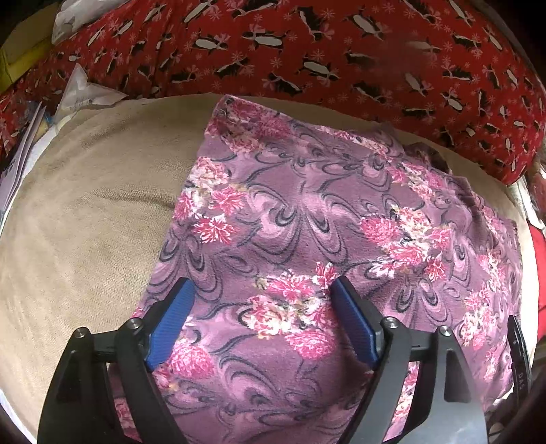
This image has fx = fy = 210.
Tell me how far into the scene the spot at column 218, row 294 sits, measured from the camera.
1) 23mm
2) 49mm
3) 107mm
3
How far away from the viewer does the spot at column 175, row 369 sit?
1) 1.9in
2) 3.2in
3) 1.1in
2
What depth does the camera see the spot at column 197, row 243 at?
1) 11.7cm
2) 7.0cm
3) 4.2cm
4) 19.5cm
1
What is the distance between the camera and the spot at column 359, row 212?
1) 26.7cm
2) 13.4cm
2
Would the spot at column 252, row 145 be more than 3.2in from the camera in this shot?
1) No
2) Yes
2
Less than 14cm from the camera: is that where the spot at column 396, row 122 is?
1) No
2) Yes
1
